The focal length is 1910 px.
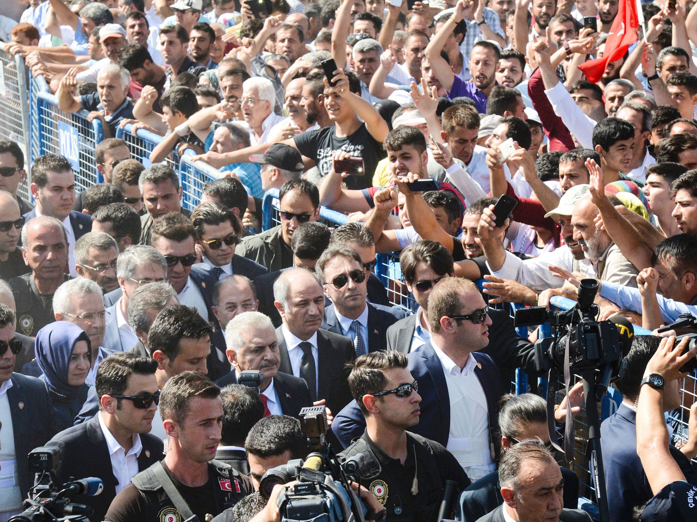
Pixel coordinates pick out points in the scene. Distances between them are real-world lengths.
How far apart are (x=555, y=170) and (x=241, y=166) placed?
142 inches

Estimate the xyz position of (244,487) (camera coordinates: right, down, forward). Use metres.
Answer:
(-0.49, 1.07, 9.01)

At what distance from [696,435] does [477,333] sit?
80.7 inches

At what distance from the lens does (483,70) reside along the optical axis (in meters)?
19.4

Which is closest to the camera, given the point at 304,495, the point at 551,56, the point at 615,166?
the point at 304,495

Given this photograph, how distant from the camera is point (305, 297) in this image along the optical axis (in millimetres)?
11742

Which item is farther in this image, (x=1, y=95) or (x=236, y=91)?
(x=1, y=95)

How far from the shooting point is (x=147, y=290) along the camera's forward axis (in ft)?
39.1

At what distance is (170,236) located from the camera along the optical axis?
1353cm

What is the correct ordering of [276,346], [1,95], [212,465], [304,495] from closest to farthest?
[304,495]
[212,465]
[276,346]
[1,95]

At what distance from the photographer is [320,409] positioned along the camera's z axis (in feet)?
23.8

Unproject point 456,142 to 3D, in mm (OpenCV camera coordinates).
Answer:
(858, -939, 15148)

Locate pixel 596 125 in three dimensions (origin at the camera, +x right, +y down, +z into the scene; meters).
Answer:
(1.83, -1.00, 14.13)

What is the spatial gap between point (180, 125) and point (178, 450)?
9.84m

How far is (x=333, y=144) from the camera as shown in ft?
52.2

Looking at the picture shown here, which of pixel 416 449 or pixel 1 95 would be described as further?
pixel 1 95

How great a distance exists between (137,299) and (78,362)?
0.69 meters

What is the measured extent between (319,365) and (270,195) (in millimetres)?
4063

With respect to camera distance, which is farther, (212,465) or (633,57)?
(633,57)

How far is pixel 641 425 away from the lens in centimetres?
796

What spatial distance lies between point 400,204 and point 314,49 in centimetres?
1196

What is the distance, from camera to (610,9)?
21812 mm

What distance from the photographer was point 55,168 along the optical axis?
16.8 meters
